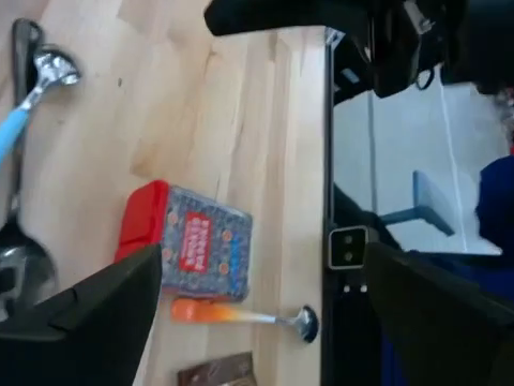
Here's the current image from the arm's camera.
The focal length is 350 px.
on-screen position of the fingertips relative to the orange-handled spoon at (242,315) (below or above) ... above
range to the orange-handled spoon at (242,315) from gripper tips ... 18 cm
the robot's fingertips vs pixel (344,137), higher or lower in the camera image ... lower
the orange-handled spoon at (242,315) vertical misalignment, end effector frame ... down: 13 cm
